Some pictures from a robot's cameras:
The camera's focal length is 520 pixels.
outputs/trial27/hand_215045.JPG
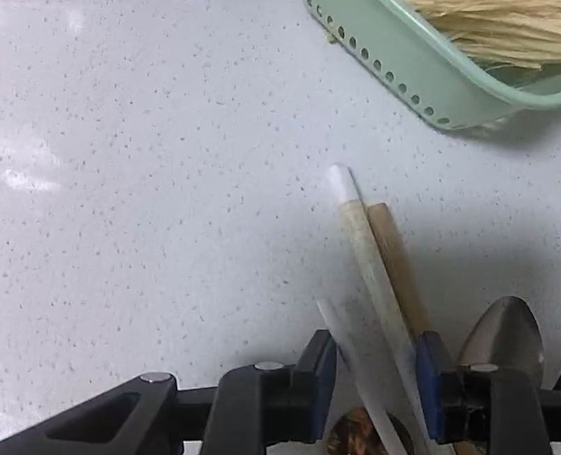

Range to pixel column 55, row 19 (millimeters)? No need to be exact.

199

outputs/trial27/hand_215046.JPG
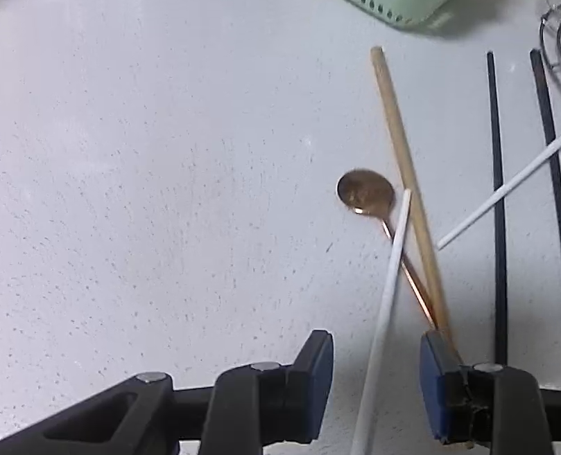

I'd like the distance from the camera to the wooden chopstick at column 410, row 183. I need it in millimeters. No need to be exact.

282

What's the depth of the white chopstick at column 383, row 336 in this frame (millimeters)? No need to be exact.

249

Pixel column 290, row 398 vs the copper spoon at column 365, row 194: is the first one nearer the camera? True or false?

true

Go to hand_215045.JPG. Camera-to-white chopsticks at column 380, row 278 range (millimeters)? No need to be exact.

181

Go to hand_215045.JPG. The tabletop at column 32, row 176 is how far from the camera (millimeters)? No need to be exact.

177

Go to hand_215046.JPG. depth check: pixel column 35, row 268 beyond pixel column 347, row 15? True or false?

false

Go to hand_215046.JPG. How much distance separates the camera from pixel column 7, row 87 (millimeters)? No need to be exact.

285

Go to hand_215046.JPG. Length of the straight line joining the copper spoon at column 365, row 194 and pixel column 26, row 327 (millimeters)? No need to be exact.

191

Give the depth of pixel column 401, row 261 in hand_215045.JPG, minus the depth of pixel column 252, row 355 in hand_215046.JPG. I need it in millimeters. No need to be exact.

-53

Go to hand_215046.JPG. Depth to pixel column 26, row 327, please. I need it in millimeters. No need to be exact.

232

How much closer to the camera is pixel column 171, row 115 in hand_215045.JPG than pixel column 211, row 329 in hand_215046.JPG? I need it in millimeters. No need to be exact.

49

